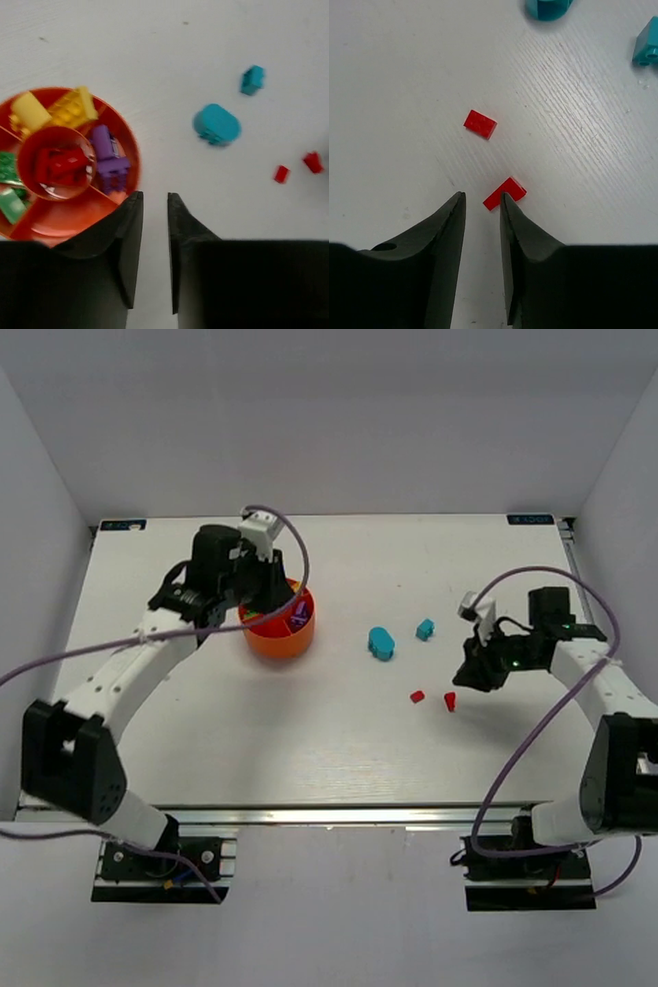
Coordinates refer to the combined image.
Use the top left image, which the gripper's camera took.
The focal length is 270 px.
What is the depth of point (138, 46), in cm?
37.9
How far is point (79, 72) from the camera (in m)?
0.351
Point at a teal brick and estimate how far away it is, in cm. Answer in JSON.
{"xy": [252, 79], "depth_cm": 38.8}
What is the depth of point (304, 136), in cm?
44.0
